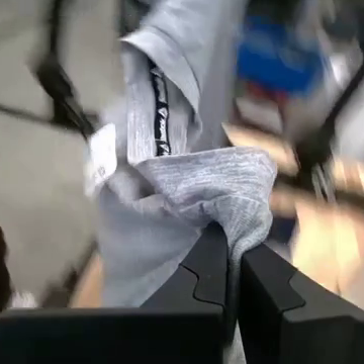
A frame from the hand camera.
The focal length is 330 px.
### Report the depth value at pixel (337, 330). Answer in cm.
4.1 centimeters

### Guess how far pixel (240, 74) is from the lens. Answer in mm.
2089 millimeters

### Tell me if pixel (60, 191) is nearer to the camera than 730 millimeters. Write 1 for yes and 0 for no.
0

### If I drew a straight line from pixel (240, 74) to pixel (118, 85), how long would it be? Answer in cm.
93.6 centimeters

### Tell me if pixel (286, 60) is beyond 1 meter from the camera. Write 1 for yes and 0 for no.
1

